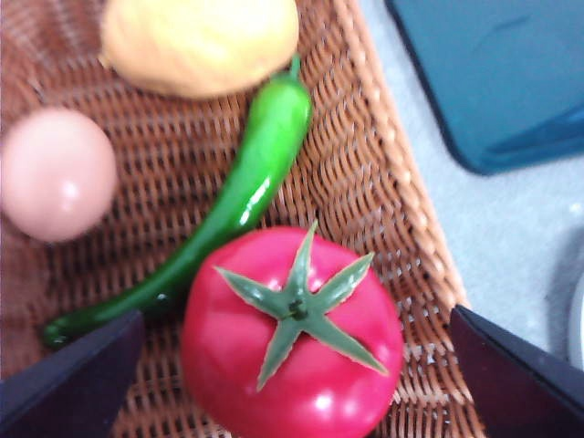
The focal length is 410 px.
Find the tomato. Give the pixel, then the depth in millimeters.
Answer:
(293, 333), 129 millimeters

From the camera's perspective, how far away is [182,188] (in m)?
0.214

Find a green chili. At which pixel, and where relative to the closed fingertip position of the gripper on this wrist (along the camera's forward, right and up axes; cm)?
(246, 182), offset (6.4, -2.5, 4.7)

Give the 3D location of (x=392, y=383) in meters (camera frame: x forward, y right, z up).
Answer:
(0.139, 0.031, -0.055)

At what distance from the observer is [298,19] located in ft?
0.748

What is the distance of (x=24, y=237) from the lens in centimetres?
17.8

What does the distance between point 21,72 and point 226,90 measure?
10.3 centimetres

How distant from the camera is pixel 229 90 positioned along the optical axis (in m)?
0.209

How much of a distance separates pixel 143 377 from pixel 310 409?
0.092m

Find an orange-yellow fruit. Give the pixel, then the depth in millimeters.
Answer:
(198, 41), 181 millimeters

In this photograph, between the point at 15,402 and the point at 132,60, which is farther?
the point at 132,60

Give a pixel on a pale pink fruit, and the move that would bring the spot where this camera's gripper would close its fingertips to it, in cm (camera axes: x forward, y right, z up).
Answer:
(56, 174), offset (4.2, -9.7, 4.7)

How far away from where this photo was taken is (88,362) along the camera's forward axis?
0.094 m

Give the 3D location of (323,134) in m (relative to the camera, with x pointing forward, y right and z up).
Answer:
(0.216, 0.013, 0.044)

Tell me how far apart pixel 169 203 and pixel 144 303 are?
57 millimetres

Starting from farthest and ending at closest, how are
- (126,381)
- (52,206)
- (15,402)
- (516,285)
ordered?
(516,285)
(52,206)
(126,381)
(15,402)

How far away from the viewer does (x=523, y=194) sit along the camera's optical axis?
0.882 ft

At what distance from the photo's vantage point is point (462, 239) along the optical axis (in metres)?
0.249

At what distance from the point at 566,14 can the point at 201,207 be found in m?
0.331

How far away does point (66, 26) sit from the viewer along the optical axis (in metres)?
0.219

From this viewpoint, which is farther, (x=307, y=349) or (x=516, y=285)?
(x=516, y=285)
